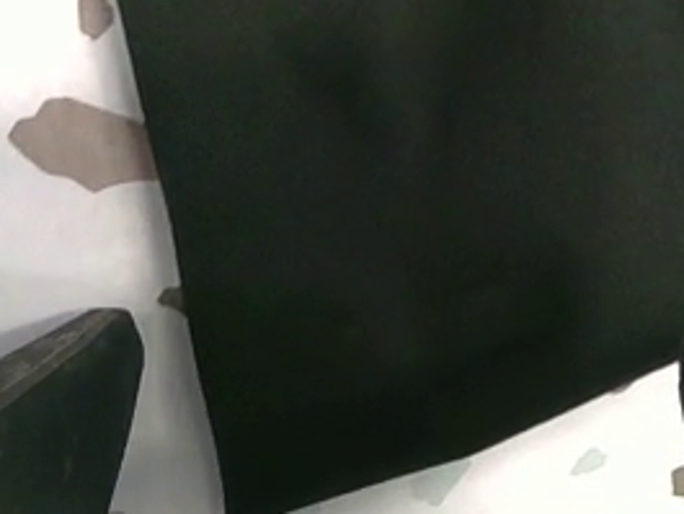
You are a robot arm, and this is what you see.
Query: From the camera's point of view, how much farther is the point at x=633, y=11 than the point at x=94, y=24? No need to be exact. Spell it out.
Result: twenty-three millimetres
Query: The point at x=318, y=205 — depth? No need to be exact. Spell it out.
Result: one hundred fifty-nine millimetres
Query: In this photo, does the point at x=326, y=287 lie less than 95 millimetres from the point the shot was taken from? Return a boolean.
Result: false
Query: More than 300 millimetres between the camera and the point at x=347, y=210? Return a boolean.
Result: false
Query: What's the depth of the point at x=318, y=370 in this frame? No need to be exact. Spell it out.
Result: one hundred sixty-six millimetres
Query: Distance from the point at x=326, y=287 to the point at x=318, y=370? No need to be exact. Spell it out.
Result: fourteen millimetres
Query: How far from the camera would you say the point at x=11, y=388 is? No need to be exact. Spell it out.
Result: one hundred sixteen millimetres
